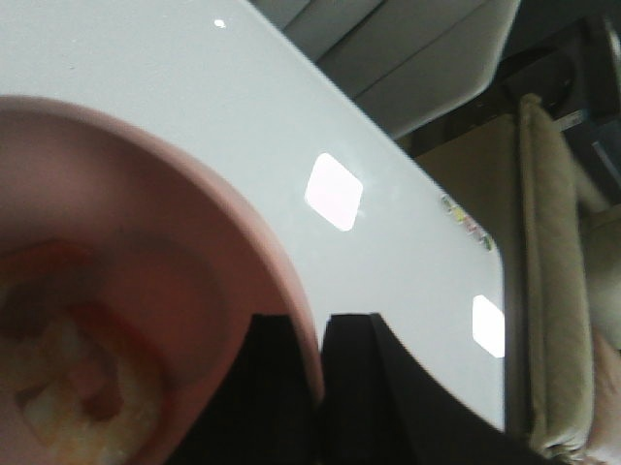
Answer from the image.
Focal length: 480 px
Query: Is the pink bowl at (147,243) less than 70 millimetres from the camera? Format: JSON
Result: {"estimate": false}
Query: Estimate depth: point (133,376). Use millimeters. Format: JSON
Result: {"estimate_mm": 166}
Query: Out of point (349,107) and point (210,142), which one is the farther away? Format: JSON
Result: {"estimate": "point (349,107)"}
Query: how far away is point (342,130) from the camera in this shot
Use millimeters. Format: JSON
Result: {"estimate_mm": 601}
